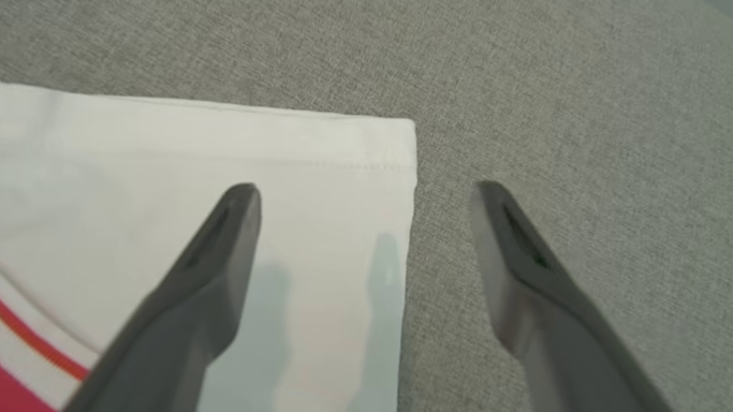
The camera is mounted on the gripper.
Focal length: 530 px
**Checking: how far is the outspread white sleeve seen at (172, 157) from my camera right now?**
approx. 16.4 centimeters

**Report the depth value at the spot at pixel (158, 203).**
approx. 16.1 centimeters

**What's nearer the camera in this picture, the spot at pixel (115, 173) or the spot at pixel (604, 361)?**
the spot at pixel (604, 361)

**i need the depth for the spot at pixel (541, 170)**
approx. 21.0 centimeters

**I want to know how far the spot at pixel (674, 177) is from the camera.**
approx. 23.2 centimeters

